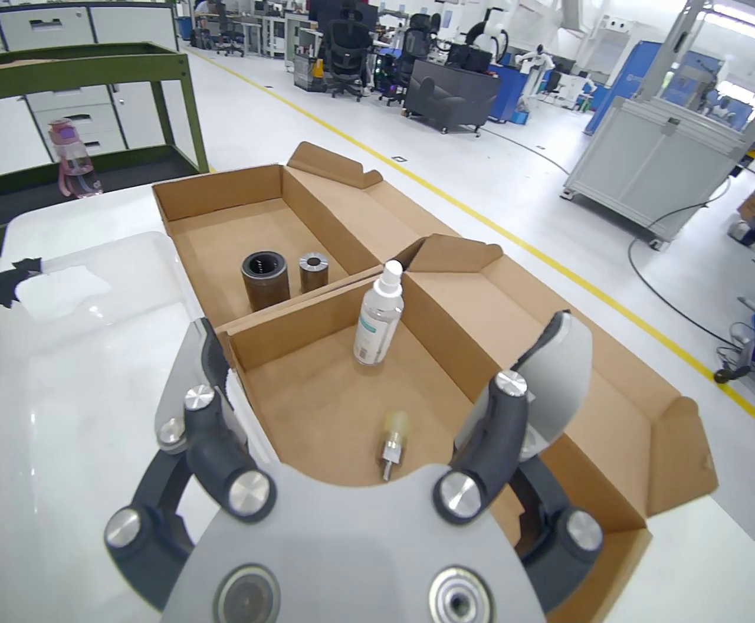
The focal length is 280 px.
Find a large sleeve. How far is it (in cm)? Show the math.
Location: (265, 285)
Edge pixels: (244, 285), (287, 273)
Size in the image = √((287 − 244)² + (285 − 273)²) = 45 px
True size ≈ 5.0 cm
Distance = focal length × true size ÷ size in the image = 280 × 5.0 ÷ 45 = 31.1 cm
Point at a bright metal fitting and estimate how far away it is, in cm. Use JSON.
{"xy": [392, 445], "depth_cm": 26.2}
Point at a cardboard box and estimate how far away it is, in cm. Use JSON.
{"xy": [591, 412], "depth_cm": 29.4}
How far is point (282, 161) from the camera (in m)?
2.08
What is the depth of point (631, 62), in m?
4.47
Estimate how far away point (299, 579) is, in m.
0.05
